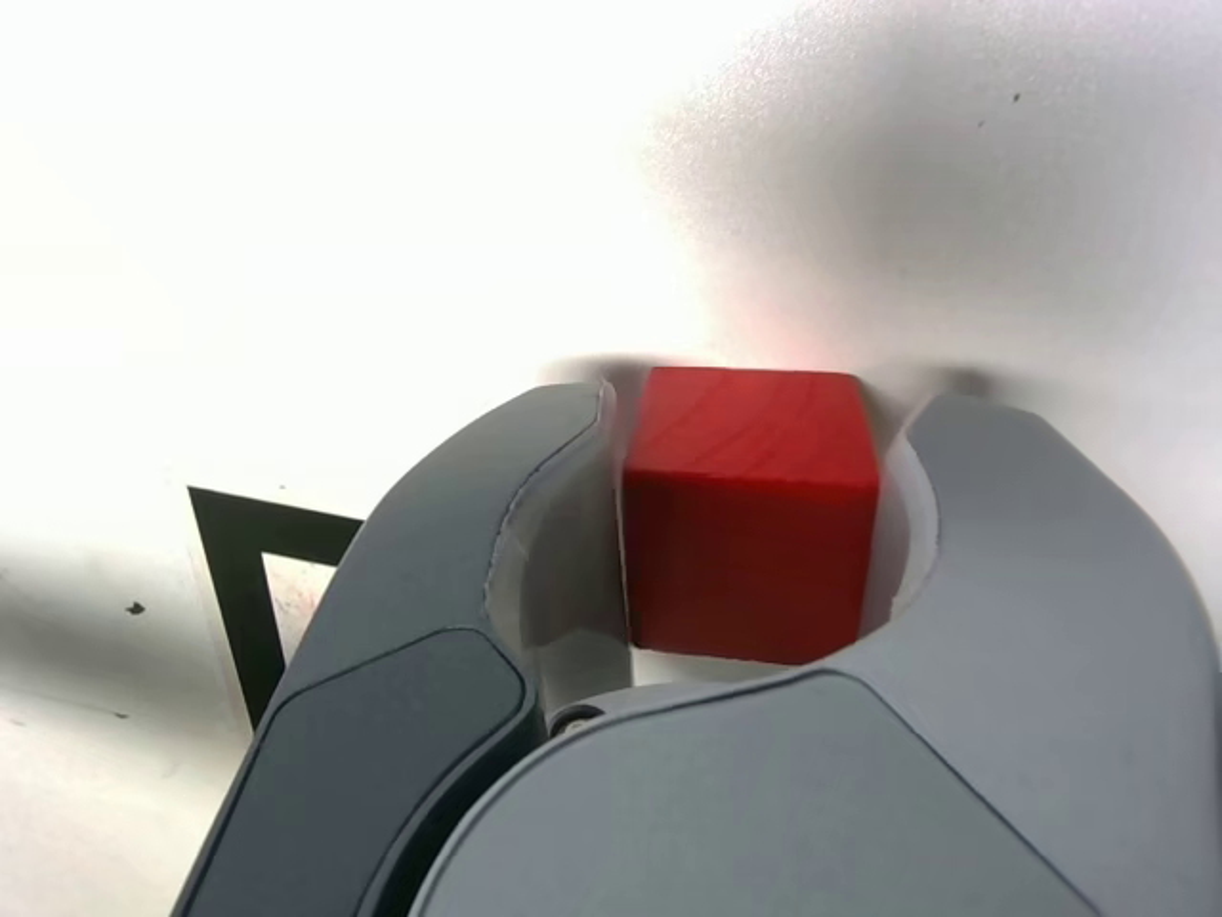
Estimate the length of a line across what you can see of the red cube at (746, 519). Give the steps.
Actual size ≈ 5.5 cm
Edges: (740, 660), (753, 369)
Size in the image = √((753 - 740)² + (660 - 369)²) = 291 px
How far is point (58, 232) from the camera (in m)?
0.16
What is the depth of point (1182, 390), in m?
0.14
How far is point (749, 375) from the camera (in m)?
0.14
